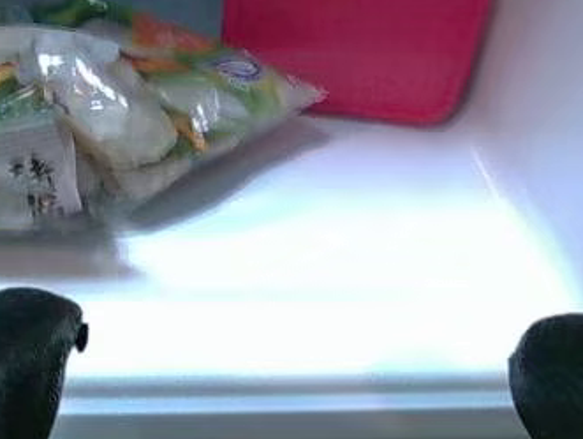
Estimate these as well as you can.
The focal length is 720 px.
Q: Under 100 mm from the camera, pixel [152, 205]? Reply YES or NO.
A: NO
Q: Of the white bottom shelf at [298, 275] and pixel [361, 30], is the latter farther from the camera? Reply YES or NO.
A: YES
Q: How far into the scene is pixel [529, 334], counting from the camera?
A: It's roughly 10 cm from the lens.
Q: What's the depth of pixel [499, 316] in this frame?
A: Estimated at 20 cm.
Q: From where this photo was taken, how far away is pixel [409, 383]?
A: About 19 cm from the camera.
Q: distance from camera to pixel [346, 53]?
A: 25 cm.
